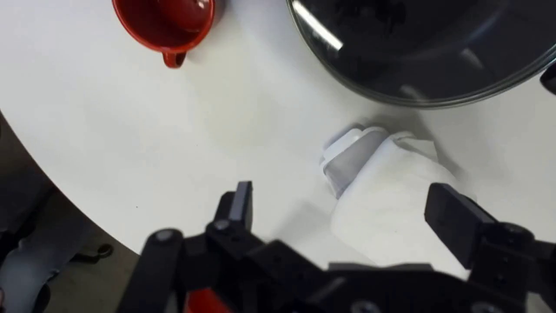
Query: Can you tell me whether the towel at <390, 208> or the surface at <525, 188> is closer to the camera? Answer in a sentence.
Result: Of the surface at <525, 188> and the towel at <390, 208>, the one nearer the lens is the towel at <390, 208>.
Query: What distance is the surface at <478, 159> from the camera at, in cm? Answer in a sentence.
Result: The range from the camera to the surface at <478, 159> is 42.9 cm.
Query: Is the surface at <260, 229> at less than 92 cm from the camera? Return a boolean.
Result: true
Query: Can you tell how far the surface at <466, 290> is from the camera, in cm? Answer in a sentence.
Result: From where the picture was taken, the surface at <466, 290> is about 7.9 cm away.
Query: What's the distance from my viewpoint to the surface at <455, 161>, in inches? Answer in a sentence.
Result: In camera coordinates, the surface at <455, 161> has a depth of 17.0 in.
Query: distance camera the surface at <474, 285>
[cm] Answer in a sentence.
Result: Along the camera's viewing axis, the surface at <474, 285> is 7.9 cm out.
